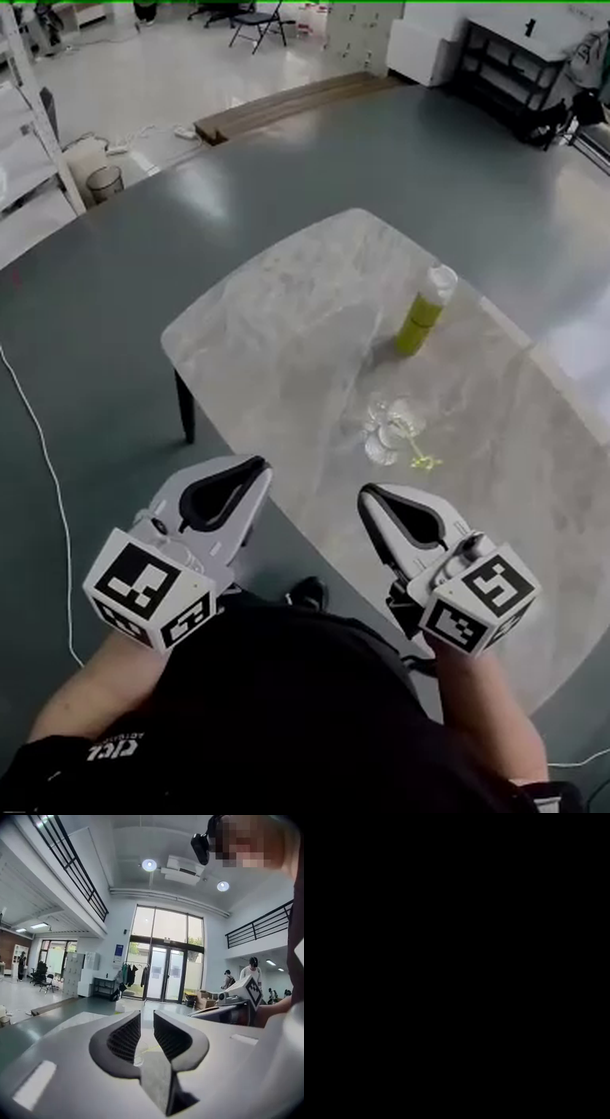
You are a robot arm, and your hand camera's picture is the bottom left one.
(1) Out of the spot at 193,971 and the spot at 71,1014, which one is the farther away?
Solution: The farther one is the spot at 193,971.
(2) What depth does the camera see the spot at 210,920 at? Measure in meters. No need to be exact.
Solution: Depth: 3.9 meters.
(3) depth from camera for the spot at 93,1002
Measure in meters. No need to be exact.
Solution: The depth is 2.4 meters.
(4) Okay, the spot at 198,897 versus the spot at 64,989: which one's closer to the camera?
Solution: The spot at 64,989, by the look of it.
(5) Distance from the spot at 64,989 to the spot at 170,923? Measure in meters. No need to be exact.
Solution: Best guess: 5.4 meters.
